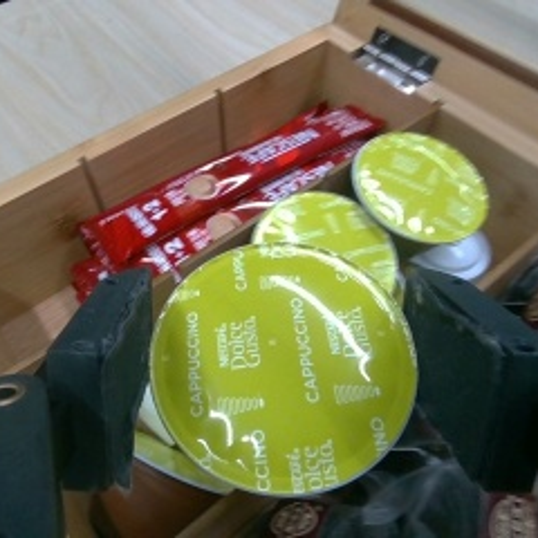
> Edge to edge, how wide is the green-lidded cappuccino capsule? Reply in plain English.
Somewhere near 0.044 m.
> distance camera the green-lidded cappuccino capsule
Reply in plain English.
Approximately 0.080 m.
